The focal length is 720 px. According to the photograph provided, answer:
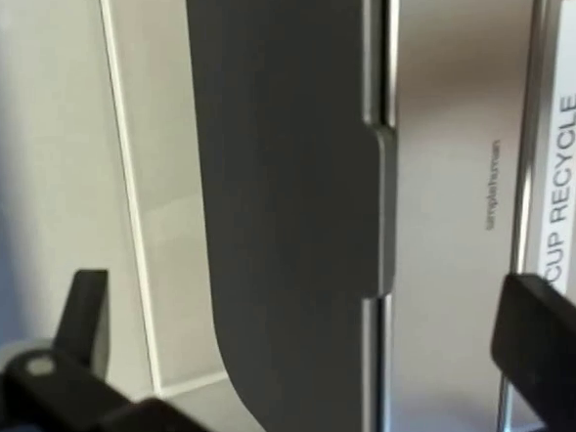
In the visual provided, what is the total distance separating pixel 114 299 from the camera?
45.3 cm

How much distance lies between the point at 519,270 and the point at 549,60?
0.202 feet

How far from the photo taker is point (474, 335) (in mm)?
229

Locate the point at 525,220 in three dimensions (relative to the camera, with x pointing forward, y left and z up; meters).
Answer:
(0.223, -0.067, -0.001)

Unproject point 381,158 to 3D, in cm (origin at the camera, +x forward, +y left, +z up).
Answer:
(18.8, -2.3, 1.4)

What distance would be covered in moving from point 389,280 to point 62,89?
0.882 feet

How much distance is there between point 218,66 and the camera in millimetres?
259

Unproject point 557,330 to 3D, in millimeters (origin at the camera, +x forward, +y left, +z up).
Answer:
(145, -49, -22)

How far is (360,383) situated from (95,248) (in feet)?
0.851

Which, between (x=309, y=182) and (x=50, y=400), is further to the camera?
(x=309, y=182)

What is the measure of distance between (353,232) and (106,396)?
0.372 ft

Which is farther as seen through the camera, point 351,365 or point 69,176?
point 69,176

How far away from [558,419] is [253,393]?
16.7 centimetres

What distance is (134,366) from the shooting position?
47.3 cm

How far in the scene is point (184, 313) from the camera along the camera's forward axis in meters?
0.482

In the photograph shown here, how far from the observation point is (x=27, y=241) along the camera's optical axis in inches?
16.20

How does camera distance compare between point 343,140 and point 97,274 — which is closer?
point 97,274

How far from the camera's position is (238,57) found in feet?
0.798

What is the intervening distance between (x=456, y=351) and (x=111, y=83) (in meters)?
0.271

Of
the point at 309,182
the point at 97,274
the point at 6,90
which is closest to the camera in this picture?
the point at 97,274

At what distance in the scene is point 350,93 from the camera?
0.191 m

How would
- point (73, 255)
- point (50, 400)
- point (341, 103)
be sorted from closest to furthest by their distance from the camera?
point (50, 400)
point (341, 103)
point (73, 255)

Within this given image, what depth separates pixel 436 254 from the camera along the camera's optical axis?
210 millimetres
